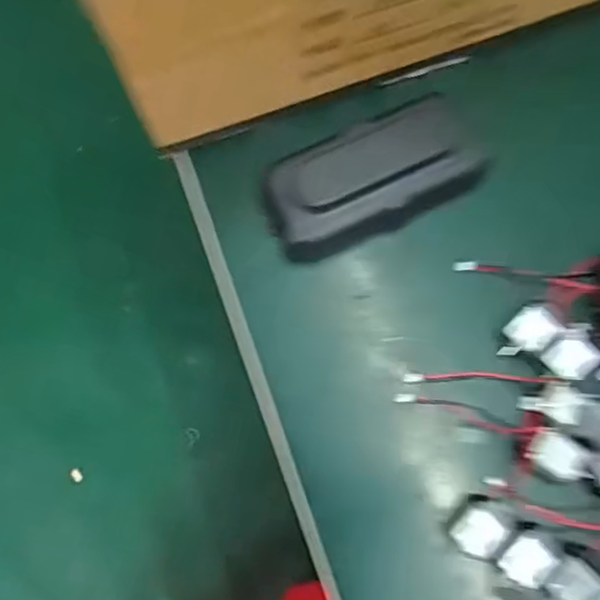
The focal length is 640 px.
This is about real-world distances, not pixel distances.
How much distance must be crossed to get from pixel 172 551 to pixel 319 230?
86.2 cm

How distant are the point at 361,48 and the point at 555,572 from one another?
23.6 centimetres

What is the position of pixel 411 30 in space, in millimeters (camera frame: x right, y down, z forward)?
(52, -124, 295)

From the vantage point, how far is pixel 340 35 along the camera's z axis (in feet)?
0.892

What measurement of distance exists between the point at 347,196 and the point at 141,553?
35.61 inches

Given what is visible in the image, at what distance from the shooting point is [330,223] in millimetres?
297

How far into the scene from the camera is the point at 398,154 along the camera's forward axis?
30.1cm

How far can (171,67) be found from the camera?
260 millimetres

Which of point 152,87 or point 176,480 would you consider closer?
point 152,87

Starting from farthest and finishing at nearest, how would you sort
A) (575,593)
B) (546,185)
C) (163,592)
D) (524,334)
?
(163,592), (546,185), (524,334), (575,593)

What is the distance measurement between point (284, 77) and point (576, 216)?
0.160 m

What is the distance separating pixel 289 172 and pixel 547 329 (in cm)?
13.7

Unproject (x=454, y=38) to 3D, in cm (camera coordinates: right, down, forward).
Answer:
(7.6, -12.8, 31.4)

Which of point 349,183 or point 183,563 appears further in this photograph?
point 183,563

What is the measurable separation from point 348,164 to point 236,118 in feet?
0.196

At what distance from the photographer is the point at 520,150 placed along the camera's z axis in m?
0.328

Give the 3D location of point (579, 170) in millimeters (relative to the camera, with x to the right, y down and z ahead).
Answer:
(141, -66, 324)

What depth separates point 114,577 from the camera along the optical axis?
102.1 centimetres

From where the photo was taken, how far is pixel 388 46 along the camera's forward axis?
0.977ft

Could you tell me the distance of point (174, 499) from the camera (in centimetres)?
103.8

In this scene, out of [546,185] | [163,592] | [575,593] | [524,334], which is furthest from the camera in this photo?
[163,592]

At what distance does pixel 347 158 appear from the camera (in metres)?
0.303

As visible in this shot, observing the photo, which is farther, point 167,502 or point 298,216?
point 167,502
